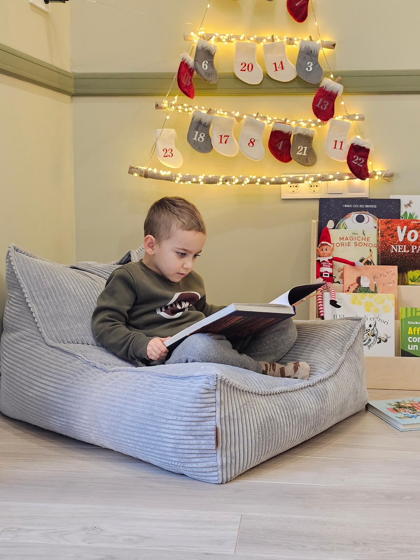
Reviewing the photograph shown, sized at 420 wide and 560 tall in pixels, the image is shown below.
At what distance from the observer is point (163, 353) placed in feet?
4.38

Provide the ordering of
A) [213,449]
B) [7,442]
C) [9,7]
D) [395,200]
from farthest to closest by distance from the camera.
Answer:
[395,200], [9,7], [7,442], [213,449]

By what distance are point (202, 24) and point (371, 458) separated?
1750 mm

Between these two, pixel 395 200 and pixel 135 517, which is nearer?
pixel 135 517

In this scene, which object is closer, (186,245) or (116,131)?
(186,245)

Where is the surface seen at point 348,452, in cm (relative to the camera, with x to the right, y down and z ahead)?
(32, 40, 125)

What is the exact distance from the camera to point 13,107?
1.75 m

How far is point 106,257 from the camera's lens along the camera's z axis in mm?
2277

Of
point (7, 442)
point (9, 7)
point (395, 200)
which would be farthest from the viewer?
point (395, 200)

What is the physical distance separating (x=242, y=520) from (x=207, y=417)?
20 centimetres

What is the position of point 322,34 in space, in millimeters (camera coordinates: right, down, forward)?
(449, -979, 2125)

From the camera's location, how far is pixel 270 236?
223 centimetres

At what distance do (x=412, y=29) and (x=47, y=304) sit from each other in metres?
1.74

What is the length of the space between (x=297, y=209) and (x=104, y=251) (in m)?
0.83

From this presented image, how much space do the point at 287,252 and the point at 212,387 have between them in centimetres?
126

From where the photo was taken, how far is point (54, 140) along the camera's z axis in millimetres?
2064

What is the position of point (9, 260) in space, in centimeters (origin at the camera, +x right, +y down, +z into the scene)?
(-57, -5, 151)

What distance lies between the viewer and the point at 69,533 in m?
0.88

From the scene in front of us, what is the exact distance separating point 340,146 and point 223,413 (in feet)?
4.53

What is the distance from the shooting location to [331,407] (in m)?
1.33

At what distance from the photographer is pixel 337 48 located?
212 centimetres

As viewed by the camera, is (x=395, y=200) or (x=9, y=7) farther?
(x=395, y=200)

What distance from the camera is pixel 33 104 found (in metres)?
1.89
